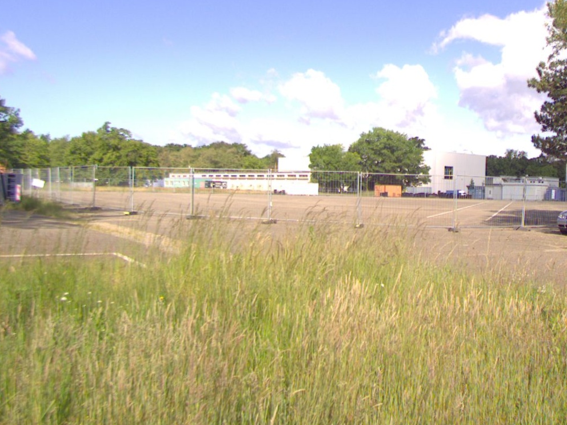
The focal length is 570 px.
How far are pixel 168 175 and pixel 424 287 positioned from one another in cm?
1903

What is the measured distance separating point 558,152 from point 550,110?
2.05 m

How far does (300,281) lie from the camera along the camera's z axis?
527 cm

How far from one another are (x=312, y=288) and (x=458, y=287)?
162cm

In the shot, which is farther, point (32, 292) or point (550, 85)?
point (550, 85)

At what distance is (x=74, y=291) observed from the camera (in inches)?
221

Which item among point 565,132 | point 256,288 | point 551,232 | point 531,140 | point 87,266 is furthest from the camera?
point 531,140

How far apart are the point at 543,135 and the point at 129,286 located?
73.7ft

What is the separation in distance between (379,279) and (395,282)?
0.31m

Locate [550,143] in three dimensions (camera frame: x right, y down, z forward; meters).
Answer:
(11.46, -2.85, 22.88)

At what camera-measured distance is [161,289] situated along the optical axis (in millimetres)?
5284

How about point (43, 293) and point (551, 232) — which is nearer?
point (43, 293)

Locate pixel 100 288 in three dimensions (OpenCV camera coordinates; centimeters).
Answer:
(-159, 65, 545)

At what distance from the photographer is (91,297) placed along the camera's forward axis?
206 inches

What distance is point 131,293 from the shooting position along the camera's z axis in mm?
5106

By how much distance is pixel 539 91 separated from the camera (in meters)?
24.1

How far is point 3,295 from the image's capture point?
5.07 meters

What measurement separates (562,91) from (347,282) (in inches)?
814

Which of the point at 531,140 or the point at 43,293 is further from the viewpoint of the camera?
the point at 531,140

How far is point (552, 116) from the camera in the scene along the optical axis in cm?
2567

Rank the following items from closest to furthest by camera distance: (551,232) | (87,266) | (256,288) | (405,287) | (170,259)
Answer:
(170,259)
(256,288)
(405,287)
(87,266)
(551,232)

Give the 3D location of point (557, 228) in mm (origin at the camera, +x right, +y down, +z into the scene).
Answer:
(11235, 629, 21814)

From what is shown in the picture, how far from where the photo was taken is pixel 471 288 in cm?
609
